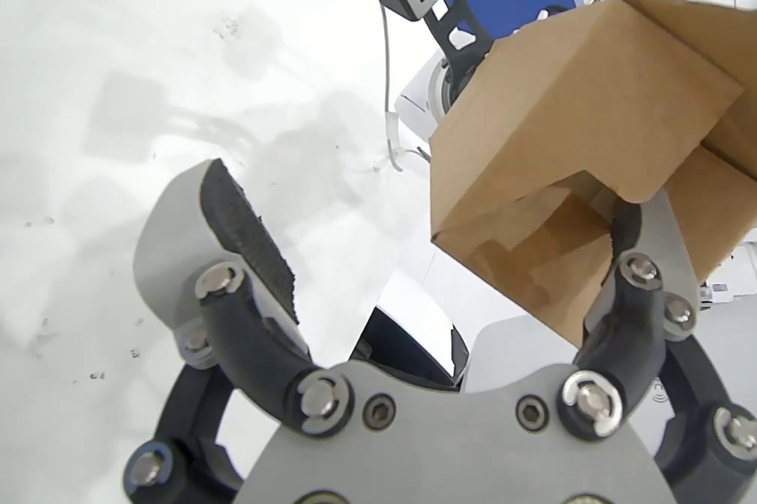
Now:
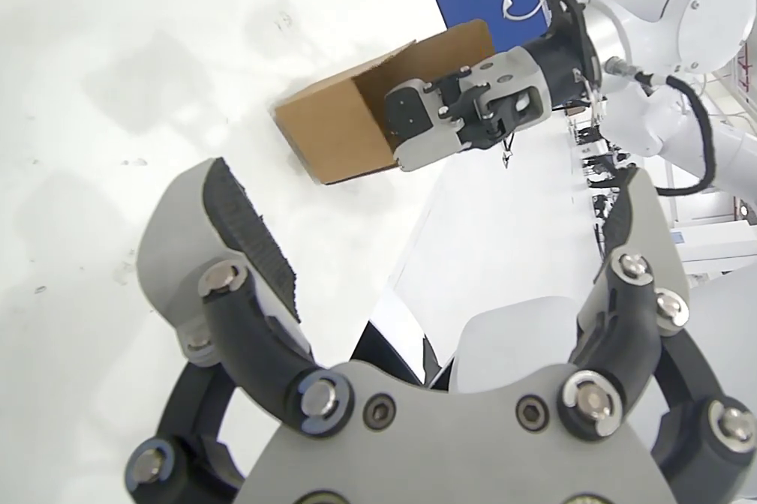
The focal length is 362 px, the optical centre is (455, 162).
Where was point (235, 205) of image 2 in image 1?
on the gripper
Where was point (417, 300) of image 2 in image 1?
[451, 283]
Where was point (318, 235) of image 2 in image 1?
hidden
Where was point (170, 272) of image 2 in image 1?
on the gripper
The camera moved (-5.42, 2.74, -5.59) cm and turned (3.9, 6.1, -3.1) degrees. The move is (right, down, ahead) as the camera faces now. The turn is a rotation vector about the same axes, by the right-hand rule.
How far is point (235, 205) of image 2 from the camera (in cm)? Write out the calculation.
Same point in image 1: it moves with the camera, so can't triangulate
Depth ≈ 9.0 cm
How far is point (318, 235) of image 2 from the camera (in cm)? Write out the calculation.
Same point in image 1: hidden, so can't triangulate
Depth ≈ 33.1 cm
